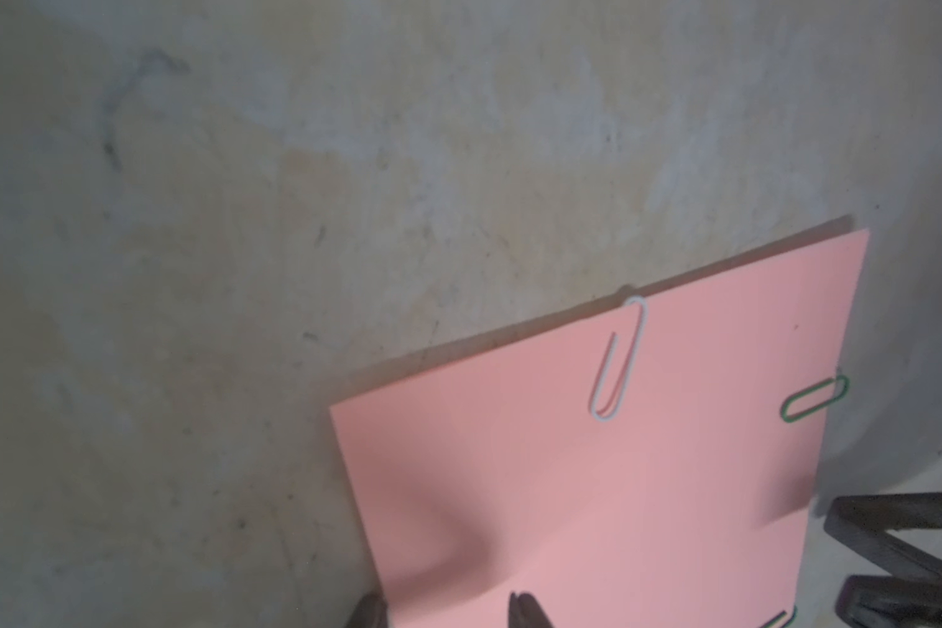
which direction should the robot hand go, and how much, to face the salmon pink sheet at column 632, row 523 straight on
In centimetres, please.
right 5.3, up 0.2
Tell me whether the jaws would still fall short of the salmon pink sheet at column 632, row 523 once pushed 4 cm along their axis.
No.
